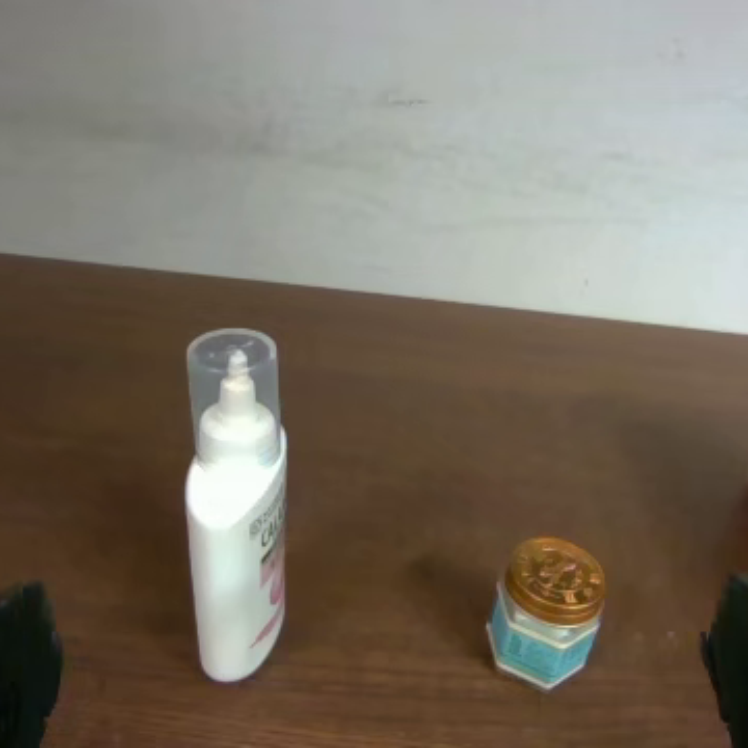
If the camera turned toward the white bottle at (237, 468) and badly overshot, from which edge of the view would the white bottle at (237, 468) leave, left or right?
right
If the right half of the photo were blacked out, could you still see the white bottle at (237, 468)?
yes
